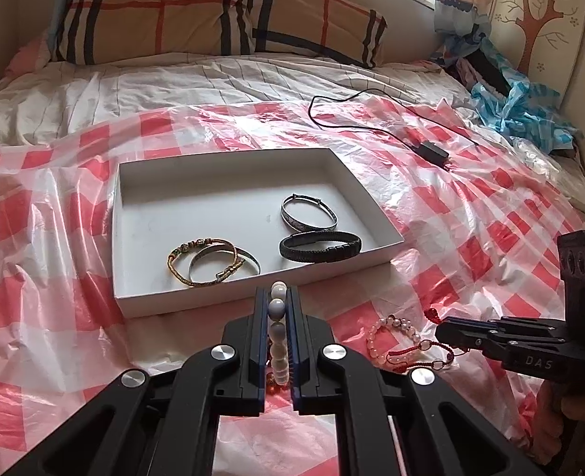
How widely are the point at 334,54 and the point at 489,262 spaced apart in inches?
35.11

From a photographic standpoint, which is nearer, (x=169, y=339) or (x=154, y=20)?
(x=169, y=339)

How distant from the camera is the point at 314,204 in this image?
365 millimetres

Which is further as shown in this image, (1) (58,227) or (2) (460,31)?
(2) (460,31)

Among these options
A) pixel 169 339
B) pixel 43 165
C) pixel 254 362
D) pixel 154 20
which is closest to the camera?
pixel 254 362

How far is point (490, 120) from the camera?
36.46 inches

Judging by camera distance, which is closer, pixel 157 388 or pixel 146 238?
pixel 157 388

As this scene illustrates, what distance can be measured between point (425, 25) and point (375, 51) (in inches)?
17.34

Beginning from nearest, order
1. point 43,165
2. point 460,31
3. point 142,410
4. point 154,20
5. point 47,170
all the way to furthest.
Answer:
point 142,410
point 47,170
point 43,165
point 154,20
point 460,31

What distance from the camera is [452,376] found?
208 mm

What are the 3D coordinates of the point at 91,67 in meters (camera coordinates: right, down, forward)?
(-0.582, -0.494, 0.585)

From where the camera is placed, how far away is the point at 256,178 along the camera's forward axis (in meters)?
0.37

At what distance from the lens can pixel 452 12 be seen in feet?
2.94

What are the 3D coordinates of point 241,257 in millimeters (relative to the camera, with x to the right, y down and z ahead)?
(-50, 19, 283)

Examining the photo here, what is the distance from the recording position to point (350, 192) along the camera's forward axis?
1.253 feet

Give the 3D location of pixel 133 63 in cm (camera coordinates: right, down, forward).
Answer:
(-45.2, -50.0, 62.9)

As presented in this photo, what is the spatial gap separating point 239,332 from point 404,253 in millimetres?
289

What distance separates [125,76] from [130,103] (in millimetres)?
181

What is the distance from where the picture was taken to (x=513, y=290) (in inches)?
12.45

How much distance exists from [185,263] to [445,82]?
129.5cm

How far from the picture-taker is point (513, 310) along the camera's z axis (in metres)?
0.28

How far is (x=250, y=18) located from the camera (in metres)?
0.75

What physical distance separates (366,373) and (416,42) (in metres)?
1.54
